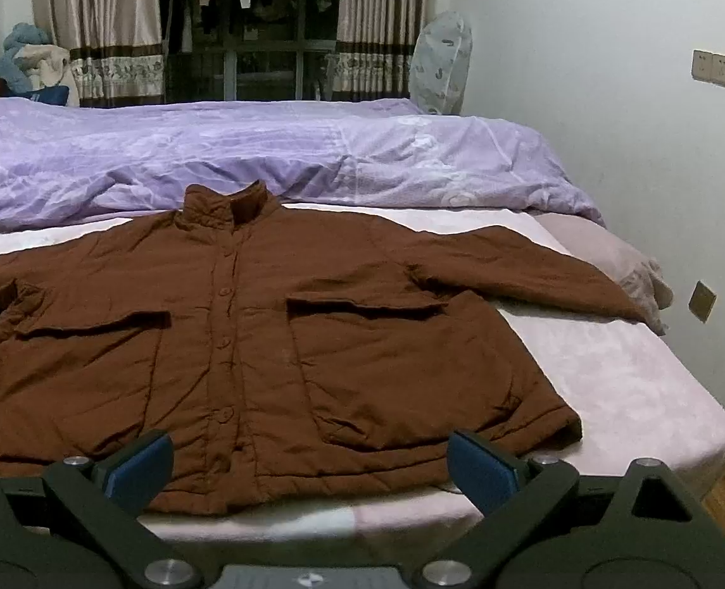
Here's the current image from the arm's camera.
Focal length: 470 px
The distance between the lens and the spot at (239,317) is 48.0 cm.
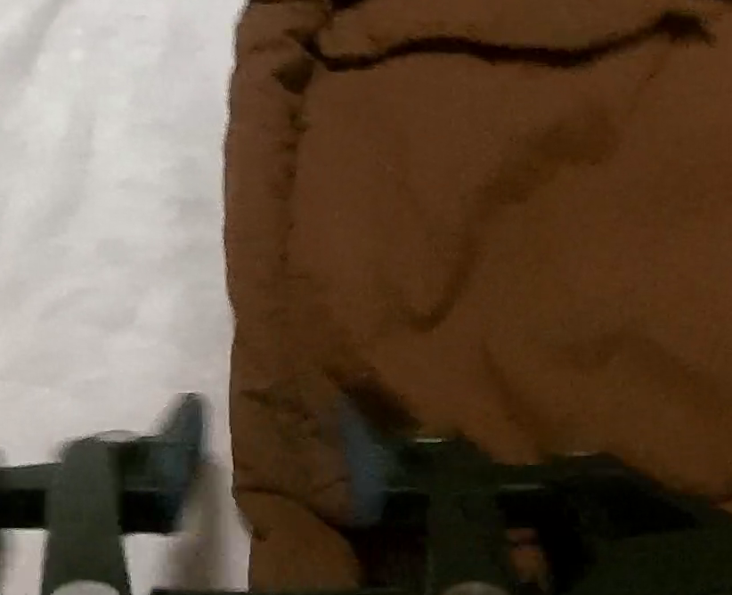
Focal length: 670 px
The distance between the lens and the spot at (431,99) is 22.2 cm.
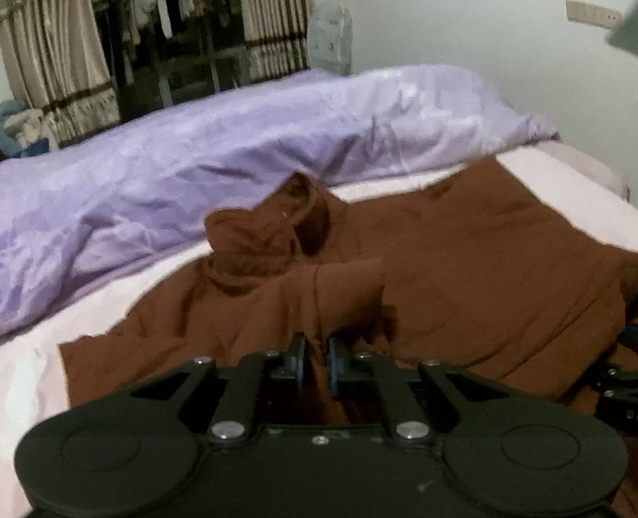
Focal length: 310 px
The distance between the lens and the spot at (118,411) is 5.8 cm.
